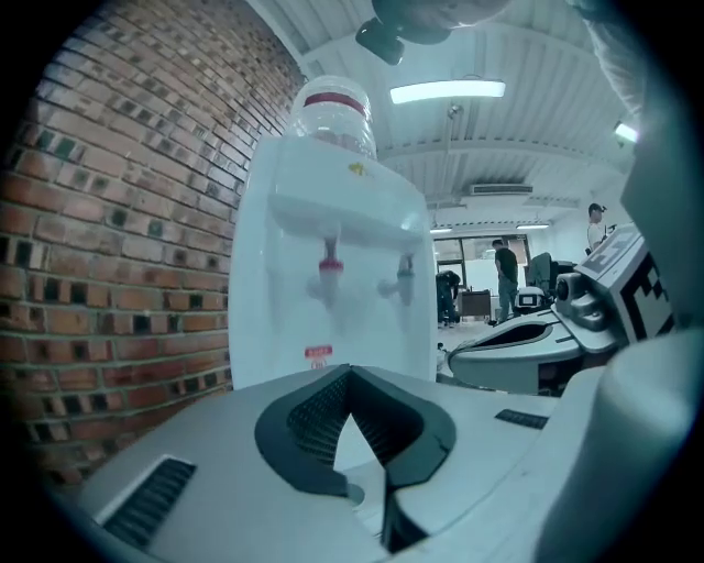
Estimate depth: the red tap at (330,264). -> 5.9 inches
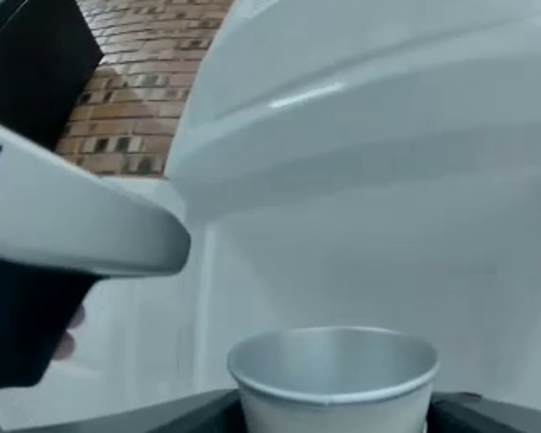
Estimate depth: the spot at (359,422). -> 1.7 inches
